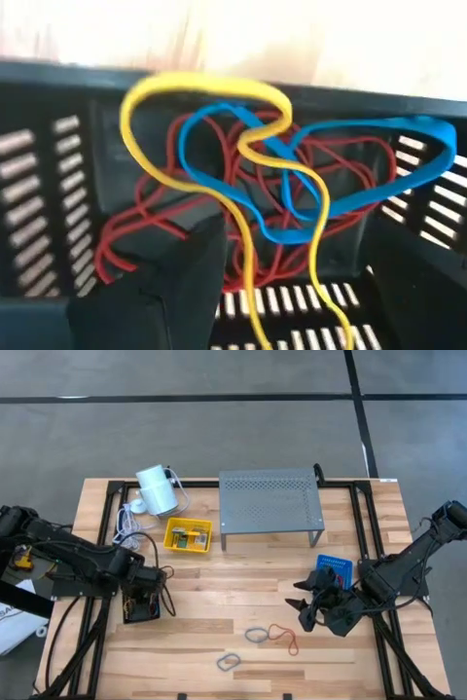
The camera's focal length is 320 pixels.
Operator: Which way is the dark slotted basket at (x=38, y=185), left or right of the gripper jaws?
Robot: left
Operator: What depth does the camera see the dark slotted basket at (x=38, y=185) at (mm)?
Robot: 95
